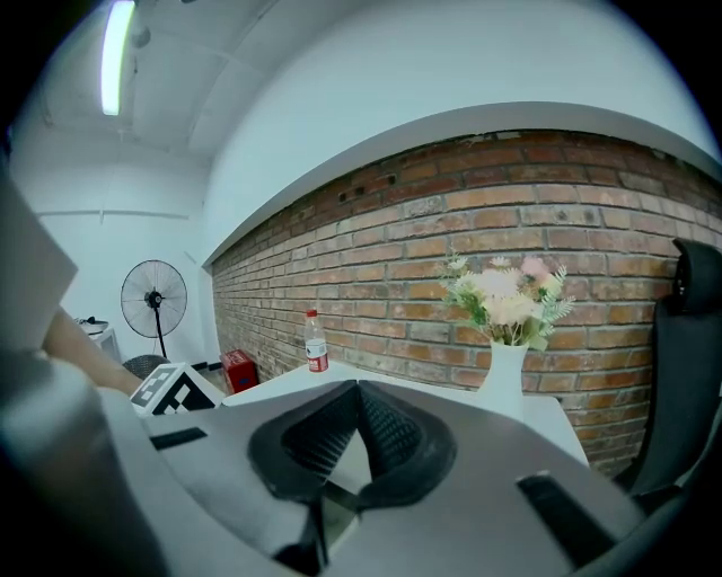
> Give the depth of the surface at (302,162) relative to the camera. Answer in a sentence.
The depth is 47.6 centimetres.
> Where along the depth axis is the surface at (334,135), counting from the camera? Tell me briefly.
Estimated at 39.8 centimetres.
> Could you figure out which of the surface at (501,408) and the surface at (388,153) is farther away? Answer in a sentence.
My answer is the surface at (388,153).
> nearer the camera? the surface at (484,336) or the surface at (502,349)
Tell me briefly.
Should be the surface at (502,349).
